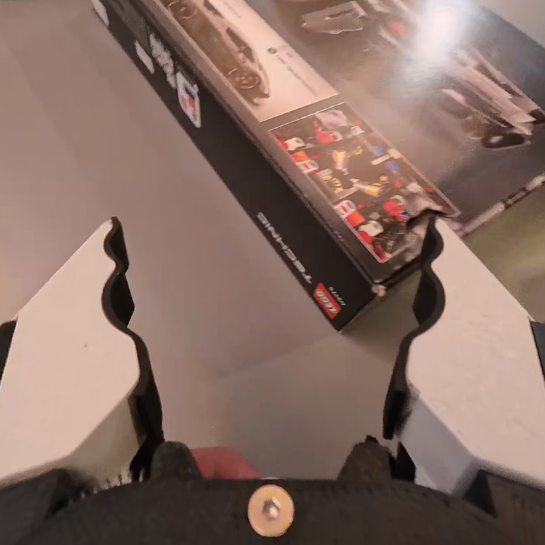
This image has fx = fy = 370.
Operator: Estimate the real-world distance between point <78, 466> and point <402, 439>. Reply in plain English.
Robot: The 3D distance between point <78, 466> and point <402, 439> comes to 2.3 inches.
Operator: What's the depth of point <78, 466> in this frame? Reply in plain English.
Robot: The camera is separated from point <78, 466> by 2.4 inches.
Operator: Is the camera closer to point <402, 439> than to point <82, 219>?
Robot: Yes
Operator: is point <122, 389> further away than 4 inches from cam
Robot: No
